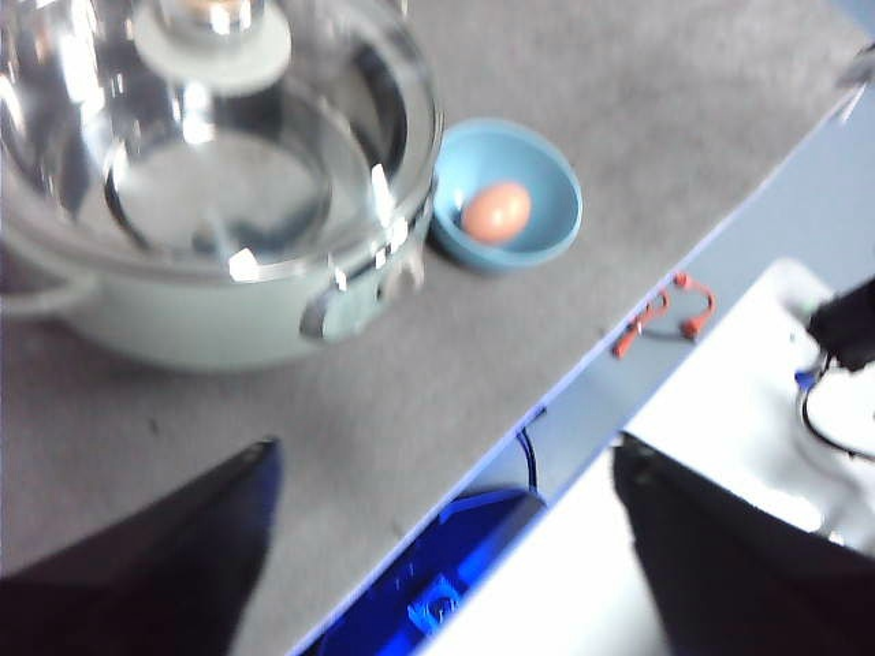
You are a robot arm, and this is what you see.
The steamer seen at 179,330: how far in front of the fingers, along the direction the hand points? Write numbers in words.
Seventeen centimetres
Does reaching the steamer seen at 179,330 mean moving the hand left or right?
Left
